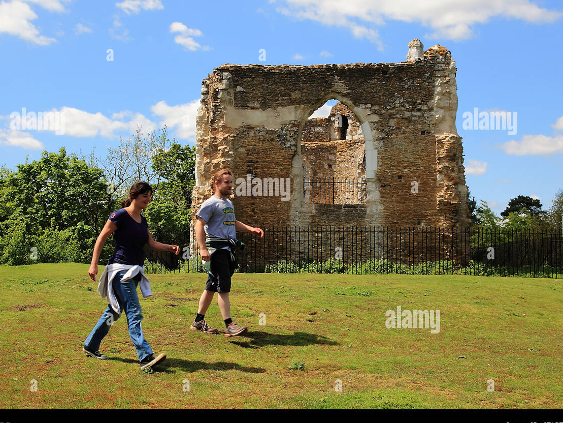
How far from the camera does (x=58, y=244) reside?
20060 mm

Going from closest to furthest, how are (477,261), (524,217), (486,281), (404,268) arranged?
(486,281) → (404,268) → (477,261) → (524,217)

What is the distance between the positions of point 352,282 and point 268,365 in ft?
24.3

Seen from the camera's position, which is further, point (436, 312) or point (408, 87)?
point (408, 87)

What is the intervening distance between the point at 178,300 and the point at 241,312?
1548 millimetres

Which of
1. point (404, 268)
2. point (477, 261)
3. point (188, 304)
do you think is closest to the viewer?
point (188, 304)

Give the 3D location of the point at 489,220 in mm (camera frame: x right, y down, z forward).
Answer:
(14496, 616, 36792)

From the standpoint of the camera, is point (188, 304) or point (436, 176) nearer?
point (188, 304)

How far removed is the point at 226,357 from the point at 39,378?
209 cm

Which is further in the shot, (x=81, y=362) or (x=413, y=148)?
(x=413, y=148)

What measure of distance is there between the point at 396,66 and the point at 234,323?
1523 cm

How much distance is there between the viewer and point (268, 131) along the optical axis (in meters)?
19.9

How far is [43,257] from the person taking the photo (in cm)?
1887

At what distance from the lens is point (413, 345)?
7459 mm

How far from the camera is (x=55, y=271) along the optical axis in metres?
14.4

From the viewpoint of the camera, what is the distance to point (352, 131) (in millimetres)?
30872

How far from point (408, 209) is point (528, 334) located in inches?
467

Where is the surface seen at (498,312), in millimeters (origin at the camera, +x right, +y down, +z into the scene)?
(4090, 1912, 9973)

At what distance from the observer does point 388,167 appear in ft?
66.0

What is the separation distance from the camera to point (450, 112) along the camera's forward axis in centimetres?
2042

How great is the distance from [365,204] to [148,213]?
16.1 meters

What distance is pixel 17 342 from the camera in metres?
6.45

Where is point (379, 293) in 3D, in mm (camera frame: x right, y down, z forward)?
(2122, 1768, 11302)
